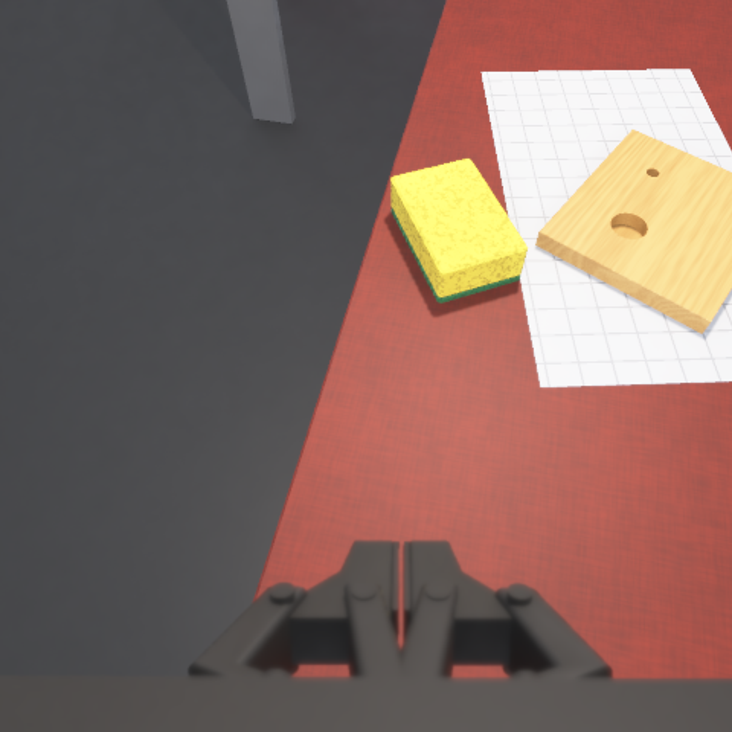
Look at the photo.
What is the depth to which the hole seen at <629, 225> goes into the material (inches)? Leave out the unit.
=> 0.5
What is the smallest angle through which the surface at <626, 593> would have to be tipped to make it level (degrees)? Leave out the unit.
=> 0
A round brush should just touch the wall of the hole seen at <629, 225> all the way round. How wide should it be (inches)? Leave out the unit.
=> 1.1
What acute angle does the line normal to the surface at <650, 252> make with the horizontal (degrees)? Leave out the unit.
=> 90
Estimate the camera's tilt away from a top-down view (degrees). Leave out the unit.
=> 32
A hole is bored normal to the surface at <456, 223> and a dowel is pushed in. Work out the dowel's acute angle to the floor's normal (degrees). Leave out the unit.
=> 0
